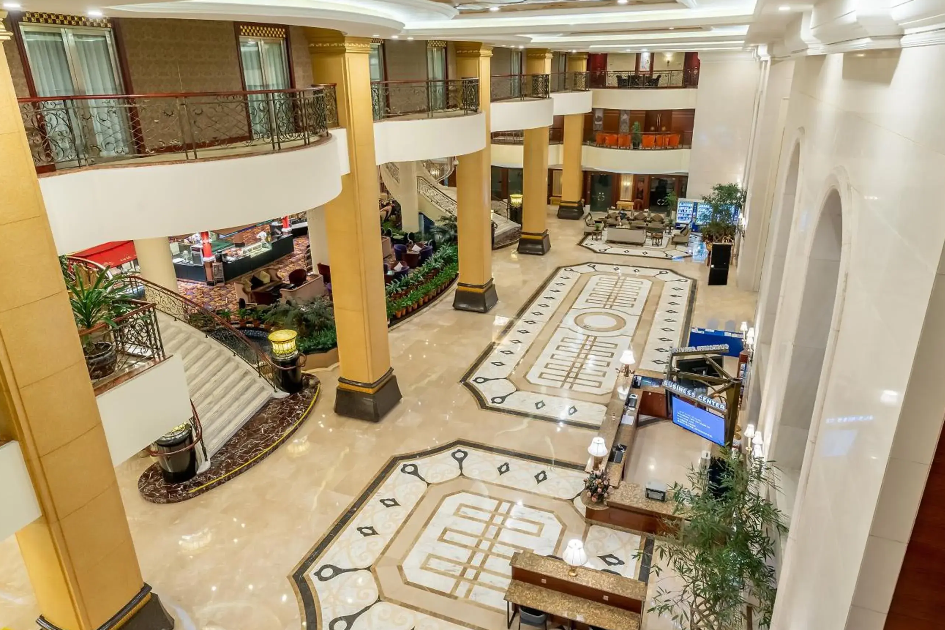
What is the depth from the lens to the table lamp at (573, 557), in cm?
591.4
